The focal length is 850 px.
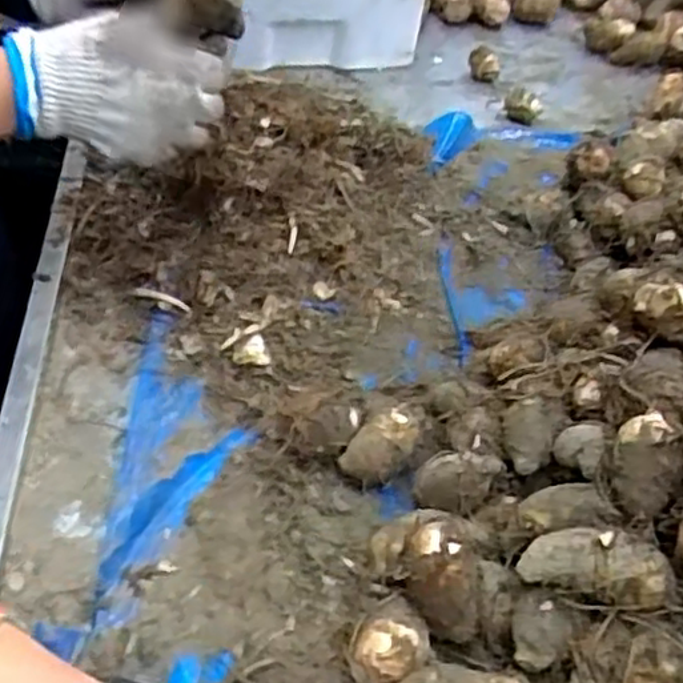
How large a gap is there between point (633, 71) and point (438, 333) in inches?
25.01

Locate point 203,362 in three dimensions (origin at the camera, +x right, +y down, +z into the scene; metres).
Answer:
(-0.106, 0.016, 0.654)

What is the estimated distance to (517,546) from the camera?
1.676 feet

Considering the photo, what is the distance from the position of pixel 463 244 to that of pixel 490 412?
267 mm

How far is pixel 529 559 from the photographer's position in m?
0.47

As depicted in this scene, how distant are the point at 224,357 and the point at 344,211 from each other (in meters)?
0.19

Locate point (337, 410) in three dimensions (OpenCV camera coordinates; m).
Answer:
(-0.003, 0.047, 0.571)

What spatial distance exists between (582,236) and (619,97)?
378mm

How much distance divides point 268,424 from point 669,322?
0.917 feet

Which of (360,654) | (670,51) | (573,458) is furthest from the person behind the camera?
(670,51)

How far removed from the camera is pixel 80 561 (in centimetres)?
53.1

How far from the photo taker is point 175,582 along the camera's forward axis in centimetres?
52.1

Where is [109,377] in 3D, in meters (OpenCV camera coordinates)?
(-0.173, 0.027, 0.640)

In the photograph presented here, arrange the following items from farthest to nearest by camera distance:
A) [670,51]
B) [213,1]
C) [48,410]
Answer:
1. [670,51]
2. [213,1]
3. [48,410]

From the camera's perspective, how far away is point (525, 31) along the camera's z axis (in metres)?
1.17

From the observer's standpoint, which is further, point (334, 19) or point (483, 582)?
point (334, 19)

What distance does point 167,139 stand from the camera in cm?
59.7

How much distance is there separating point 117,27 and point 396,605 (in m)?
0.42

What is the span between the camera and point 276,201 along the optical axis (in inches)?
29.39

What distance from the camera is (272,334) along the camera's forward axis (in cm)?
67.5

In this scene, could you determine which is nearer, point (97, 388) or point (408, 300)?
point (97, 388)

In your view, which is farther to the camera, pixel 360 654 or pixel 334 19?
pixel 334 19

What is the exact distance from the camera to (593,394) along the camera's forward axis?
53.9 cm
